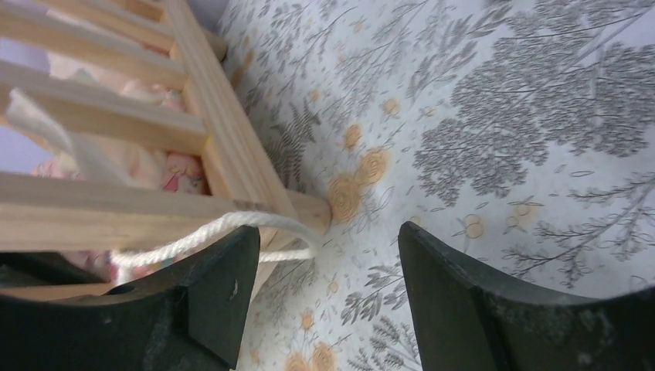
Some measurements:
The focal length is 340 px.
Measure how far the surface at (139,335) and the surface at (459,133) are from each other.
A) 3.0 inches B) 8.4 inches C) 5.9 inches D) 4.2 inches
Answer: B) 8.4 inches
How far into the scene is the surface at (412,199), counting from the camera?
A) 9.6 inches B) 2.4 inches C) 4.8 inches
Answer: A) 9.6 inches
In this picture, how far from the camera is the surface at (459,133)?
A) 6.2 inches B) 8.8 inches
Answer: B) 8.8 inches
